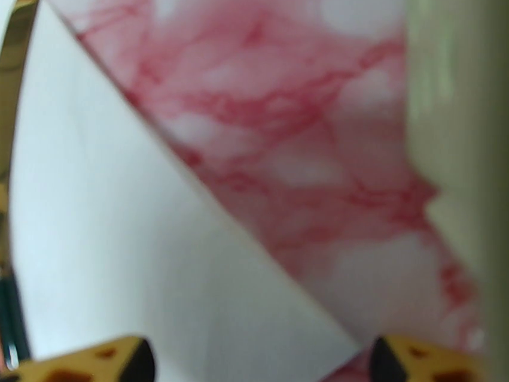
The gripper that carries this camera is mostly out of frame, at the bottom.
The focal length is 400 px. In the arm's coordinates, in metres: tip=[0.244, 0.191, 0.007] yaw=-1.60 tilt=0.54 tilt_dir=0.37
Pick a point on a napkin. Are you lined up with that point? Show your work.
Napkin: pixel (122, 245)
Where the gripper would land: (279, 348)
Gap right in the image ≈ -0.045 m
Gap up in the image ≈ 0.027 m
Image right, in the arm's axes = (cos(yaw), sin(yaw)) = (cos(-1.60), sin(-1.60)) = (-0.029, -1.000)
Image up, in the arm's axes = (-sin(yaw), cos(yaw)) = (1.000, -0.029)
Move = gap right · image right + gap up · image up = -0.045 · (-0.029, -1.000) + 0.027 · (1.000, -0.029) = (0.028, 0.044) m
Goal = tip + move = (0.244, 0.191) + (0.028, 0.044) = (0.272, 0.235) m
Distance to move = √(0.028² + 0.044²) = 0.052 m
Lined up (within 0.02 m)? 0.052 ≥ 0.02, so no
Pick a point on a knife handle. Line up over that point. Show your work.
Knife handle: pixel (11, 324)
Where the gripper would land: (279, 348)
Gap right in the image ≈ -0.099 m
Gap up in the image ≈ -0.009 m (measured parallel to the ground, though from here the point appears above the landing spot)
Image right, in the arm's axes = (cos(yaw), sin(yaw)) = (cos(-1.60), sin(-1.60)) = (-0.029, -1.000)
Image up, in the arm's axes = (-sin(yaw), cos(yaw)) = (1.000, -0.029)
Move = gap right · image right + gap up · image up = -0.099 · (-0.029, -1.000) + (-0.009) · (1.000, -0.029) = (-0.006, 0.099) m
Goal = tip + move = (0.244, 0.191) + (-0.006, 0.099) = (0.238, 0.290) m
Distance to move = √((-0.006)² + 0.099²) = 0.099 m
Lined up already (within 0.02 m)? 0.099 ≥ 0.02, so no
